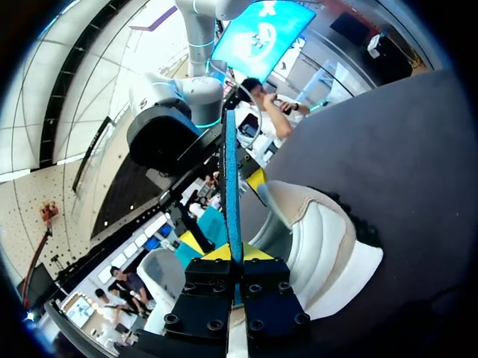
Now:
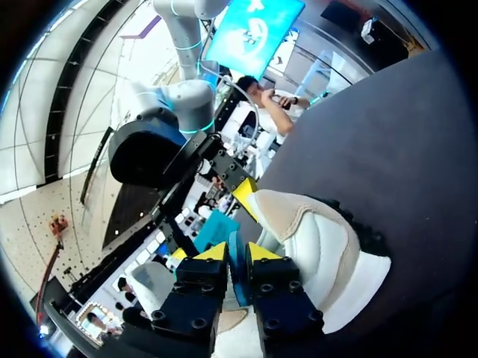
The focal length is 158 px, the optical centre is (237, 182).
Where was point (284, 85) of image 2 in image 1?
[286, 91]
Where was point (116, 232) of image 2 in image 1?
[105, 223]
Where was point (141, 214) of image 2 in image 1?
[131, 207]
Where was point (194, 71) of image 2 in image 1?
[203, 69]
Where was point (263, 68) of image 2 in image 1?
[267, 72]
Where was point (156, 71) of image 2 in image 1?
[160, 66]
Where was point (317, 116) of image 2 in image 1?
[319, 121]
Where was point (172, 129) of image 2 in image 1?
[188, 120]
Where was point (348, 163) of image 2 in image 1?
[345, 166]
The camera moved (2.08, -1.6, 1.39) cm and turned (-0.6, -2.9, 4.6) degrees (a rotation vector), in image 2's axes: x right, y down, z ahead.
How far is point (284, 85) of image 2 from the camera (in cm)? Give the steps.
Match in image 1: (286, 91)
Lens distortion: too large to triangulate
Depth ≈ 396.4 cm
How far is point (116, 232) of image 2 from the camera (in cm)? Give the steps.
Match in image 1: (105, 223)
Lens distortion: too large to triangulate
Depth ≈ 531.0 cm
